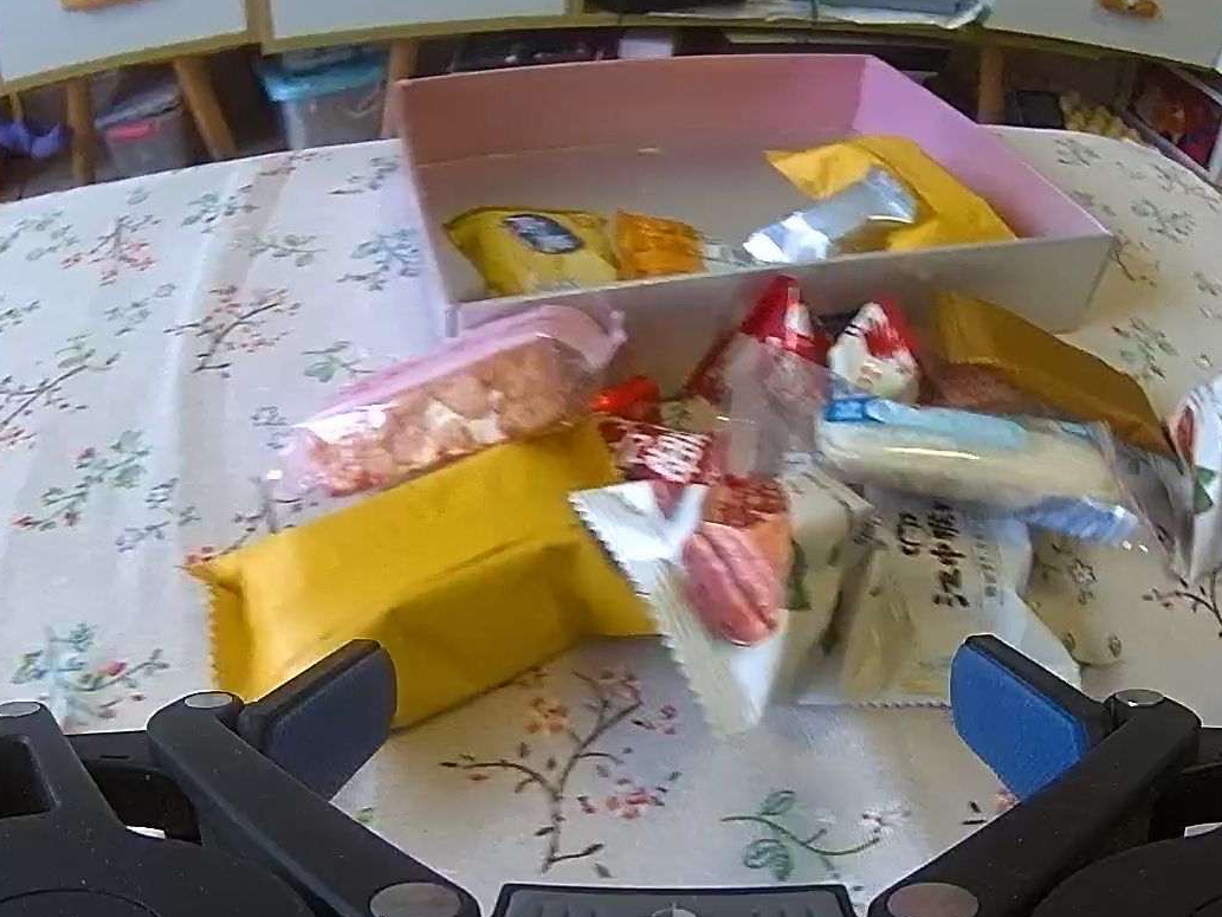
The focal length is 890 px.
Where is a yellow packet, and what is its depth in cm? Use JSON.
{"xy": [519, 250], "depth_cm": 28.7}
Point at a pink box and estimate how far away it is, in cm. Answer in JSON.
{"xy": [677, 139], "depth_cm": 42.3}
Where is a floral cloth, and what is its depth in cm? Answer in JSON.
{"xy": [66, 405], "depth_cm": 26.3}
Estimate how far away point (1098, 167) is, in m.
0.474
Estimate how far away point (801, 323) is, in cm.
25.4
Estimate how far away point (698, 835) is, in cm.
17.9
